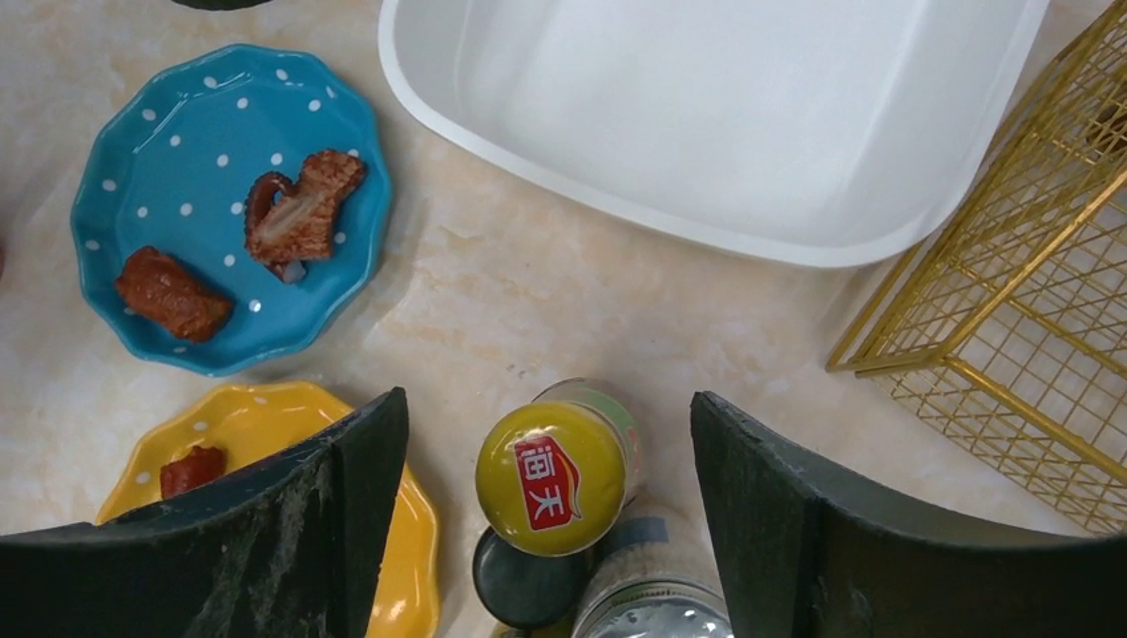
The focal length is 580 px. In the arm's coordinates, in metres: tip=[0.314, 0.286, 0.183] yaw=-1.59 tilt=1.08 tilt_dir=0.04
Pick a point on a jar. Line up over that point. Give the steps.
Jar: pixel (557, 477)
Where the gripper would land: (548, 402)
Error right in the picture ≈ 0.004 m
Error up in the picture ≈ -0.018 m
Picture right, in the arm's axes = (cos(yaw), sin(yaw)) = (cos(-1.59), sin(-1.59)) = (-0.019, -1.000)
Picture up, in the arm's axes = (-sin(yaw), cos(yaw)) = (1.000, -0.019)
Move = error right × picture right + error up × picture up = 0.004 × (-0.019, -1.000) + (-0.018) × (1.000, -0.019) = (-0.018, -0.004) m
Goal = tip + move = (0.314, 0.286) + (-0.018, -0.004) = (0.296, 0.282) m
Length of the move = √((-0.018)² + (-0.004)²) = 0.018 m
Lined up before the move (within 0.02 m)? 0.018 < 0.02, so yes
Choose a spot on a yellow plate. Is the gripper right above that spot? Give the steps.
Yellow plate: pixel (251, 419)
Where the gripper would land: (548, 402)
Error right in the picture ≈ -0.189 m
Error up in the picture ≈ 0.002 m
Picture right, in the arm's axes = (cos(yaw), sin(yaw)) = (cos(-1.59), sin(-1.59)) = (-0.019, -1.000)
Picture up, in the arm's axes = (-sin(yaw), cos(yaw)) = (1.000, -0.019)
Move = error right × picture right + error up × picture up = -0.189 × (-0.019, -1.000) + 0.002 × (1.000, -0.019) = (0.006, 0.189) m
Goal = tip + move = (0.314, 0.286) + (0.006, 0.189) = (0.320, 0.475) m
Length of the move = √(0.006² + 0.189²) = 0.189 m
Lined up (within 0.02 m)? 0.189 ≥ 0.02, so no
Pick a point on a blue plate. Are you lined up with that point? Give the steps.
Blue plate: pixel (251, 106)
Where the gripper would land: (548, 402)
Error right in the picture ≈ -0.206 m
Error up in the picture ≈ 0.193 m
Picture right, in the arm's axes = (cos(yaw), sin(yaw)) = (cos(-1.59), sin(-1.59)) = (-0.019, -1.000)
Picture up, in the arm's axes = (-sin(yaw), cos(yaw)) = (1.000, -0.019)
Move = error right × picture right + error up × picture up = -0.206 × (-0.019, -1.000) + 0.193 × (1.000, -0.019) = (0.197, 0.202) m
Goal = tip + move = (0.314, 0.286) + (0.197, 0.202) = (0.511, 0.488) m
Length of the move = √(0.197² + 0.202²) = 0.282 m
Lined up (within 0.02 m)? 0.282 ≥ 0.02, so no
